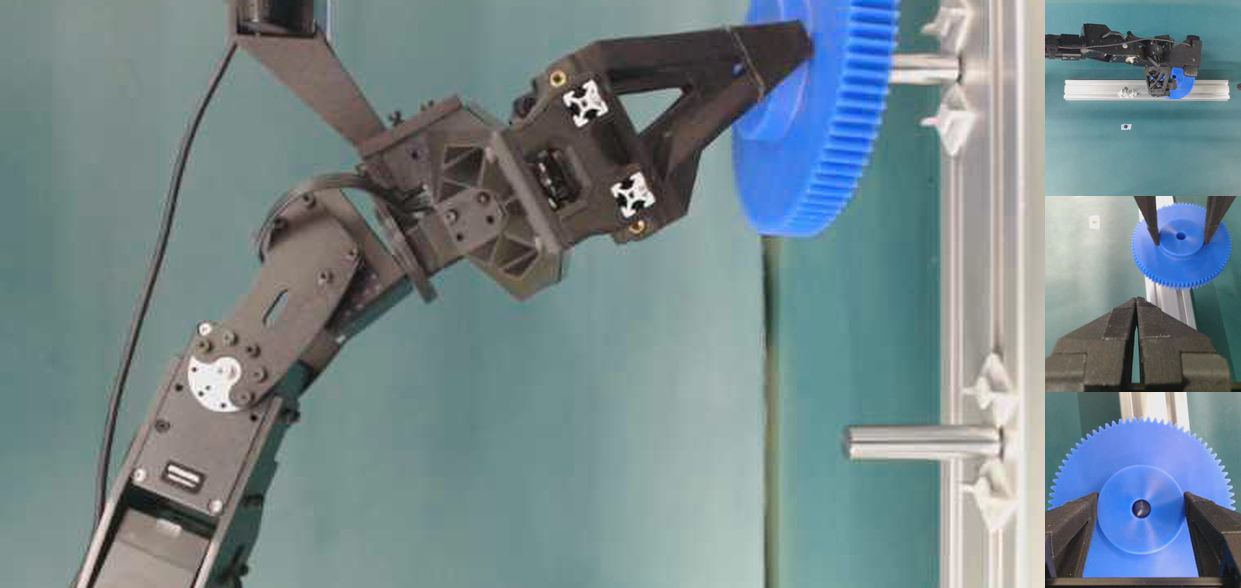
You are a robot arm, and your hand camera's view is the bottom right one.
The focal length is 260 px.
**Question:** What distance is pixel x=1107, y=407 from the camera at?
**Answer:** It's 232 millimeters away.

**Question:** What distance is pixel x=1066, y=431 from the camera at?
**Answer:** It's 238 millimeters away.

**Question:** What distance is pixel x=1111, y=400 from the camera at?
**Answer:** It's 231 millimeters away.

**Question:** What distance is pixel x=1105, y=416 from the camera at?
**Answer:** It's 233 millimeters away.

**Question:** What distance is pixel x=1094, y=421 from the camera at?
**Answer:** It's 234 millimeters away.

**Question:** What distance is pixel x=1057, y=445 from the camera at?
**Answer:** It's 239 millimeters away.

